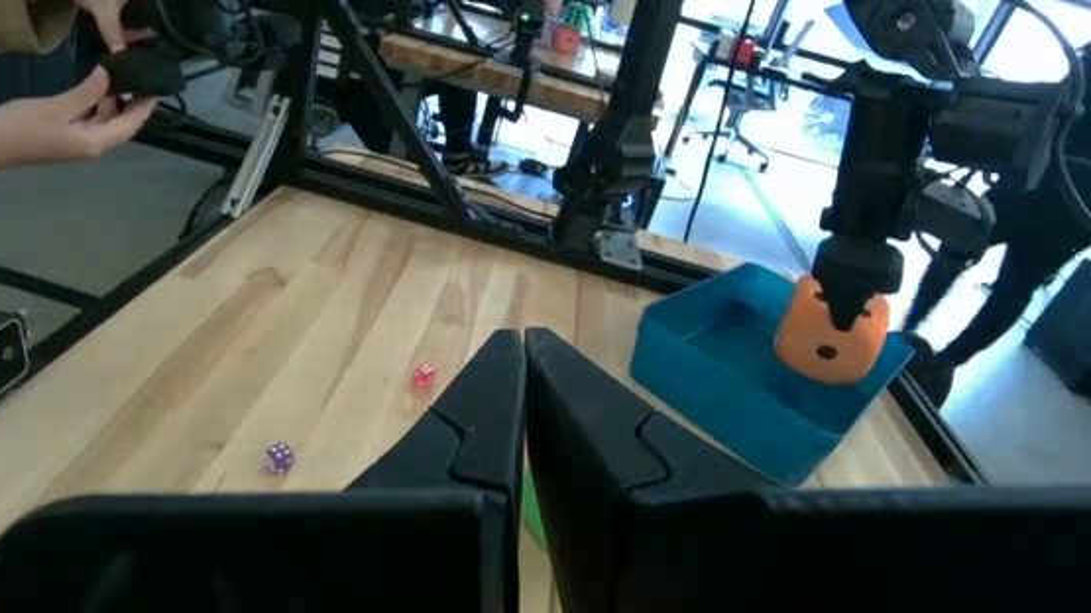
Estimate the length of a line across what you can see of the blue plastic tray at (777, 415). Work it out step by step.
True size ≈ 20.3 cm
Opposite edges: (679, 293), (854, 423)
Apparent size = √((854 - 679)² + (423 - 293)²) = 218 px
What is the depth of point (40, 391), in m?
0.41
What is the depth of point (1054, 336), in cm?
300.3
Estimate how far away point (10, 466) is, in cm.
36.2
